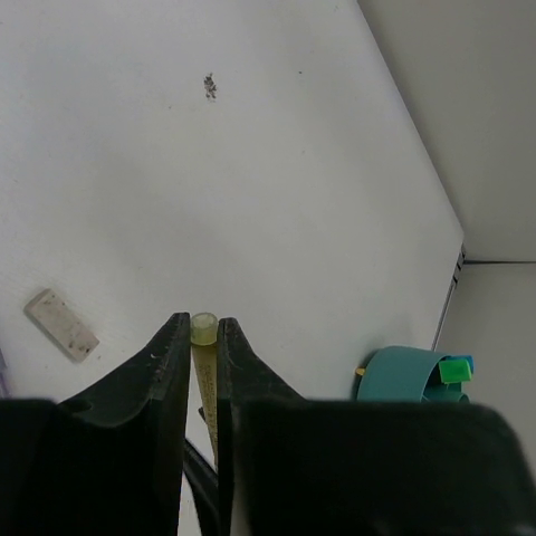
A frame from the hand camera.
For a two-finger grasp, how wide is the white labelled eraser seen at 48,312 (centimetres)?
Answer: I'd estimate 2.1 centimetres.
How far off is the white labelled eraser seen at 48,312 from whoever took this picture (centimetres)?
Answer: 28.5 centimetres.
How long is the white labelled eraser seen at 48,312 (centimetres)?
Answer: 5.5 centimetres.
